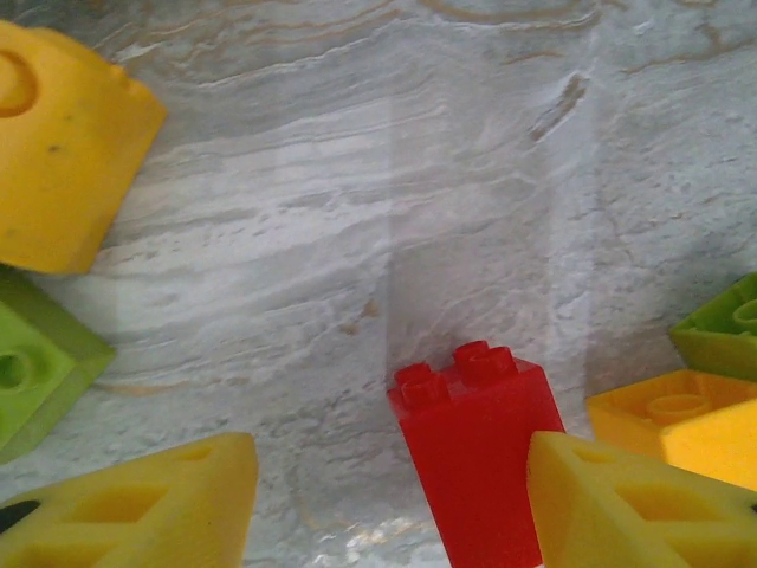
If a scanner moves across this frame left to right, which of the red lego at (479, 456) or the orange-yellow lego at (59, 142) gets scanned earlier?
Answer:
the orange-yellow lego
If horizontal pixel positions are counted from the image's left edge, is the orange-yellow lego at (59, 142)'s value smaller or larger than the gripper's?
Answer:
smaller
